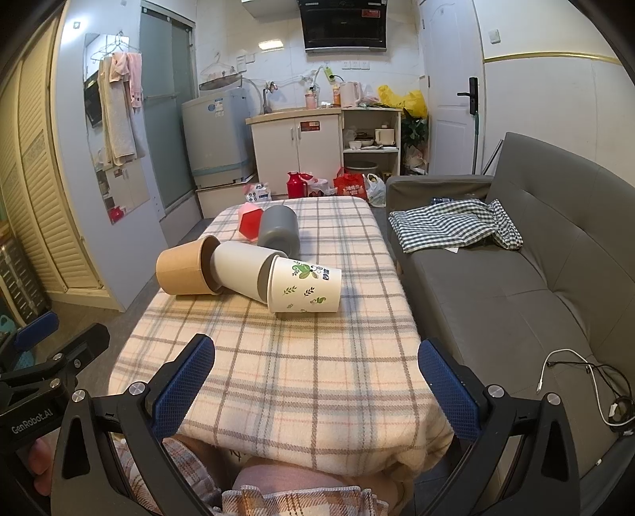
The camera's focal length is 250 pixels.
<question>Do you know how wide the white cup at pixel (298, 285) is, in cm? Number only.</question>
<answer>5.6</answer>
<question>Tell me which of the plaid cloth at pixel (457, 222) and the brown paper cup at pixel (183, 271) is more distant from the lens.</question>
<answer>plaid cloth</answer>
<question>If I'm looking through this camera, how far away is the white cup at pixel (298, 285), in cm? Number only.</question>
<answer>26.7</answer>
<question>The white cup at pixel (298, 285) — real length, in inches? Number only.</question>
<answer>3.1</answer>
